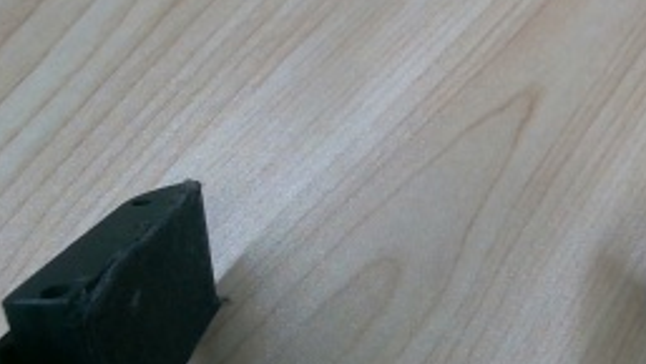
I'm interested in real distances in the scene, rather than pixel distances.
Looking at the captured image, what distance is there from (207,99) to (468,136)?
2.22 inches

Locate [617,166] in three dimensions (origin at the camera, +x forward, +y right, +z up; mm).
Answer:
(105, 60, 3)

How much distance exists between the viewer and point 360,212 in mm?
106

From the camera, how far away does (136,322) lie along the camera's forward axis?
0.217ft

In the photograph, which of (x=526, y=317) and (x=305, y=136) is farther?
(x=305, y=136)

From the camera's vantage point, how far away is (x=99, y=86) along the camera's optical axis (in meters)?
0.128

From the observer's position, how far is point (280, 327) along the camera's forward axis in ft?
0.319

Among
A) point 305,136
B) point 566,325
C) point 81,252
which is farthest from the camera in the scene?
point 305,136

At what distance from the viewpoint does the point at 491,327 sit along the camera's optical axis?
0.304 feet

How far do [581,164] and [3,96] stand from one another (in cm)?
12.4

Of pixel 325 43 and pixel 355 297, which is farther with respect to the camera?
pixel 325 43

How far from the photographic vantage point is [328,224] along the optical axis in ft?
0.348

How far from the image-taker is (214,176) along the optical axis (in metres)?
0.114

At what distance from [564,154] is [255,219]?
0.064m

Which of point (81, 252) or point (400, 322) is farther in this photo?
point (400, 322)

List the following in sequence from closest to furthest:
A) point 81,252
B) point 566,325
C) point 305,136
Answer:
point 81,252 → point 566,325 → point 305,136

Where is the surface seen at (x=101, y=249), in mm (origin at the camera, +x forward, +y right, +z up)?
(67, -25, -8)

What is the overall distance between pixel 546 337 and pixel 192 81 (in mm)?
91

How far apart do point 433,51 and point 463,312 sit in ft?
0.198

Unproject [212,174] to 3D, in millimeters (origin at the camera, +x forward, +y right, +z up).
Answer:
(114, -22, 1)

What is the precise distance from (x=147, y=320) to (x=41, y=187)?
6.2cm

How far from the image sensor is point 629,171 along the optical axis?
104 millimetres

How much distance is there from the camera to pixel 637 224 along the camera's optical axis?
99 millimetres
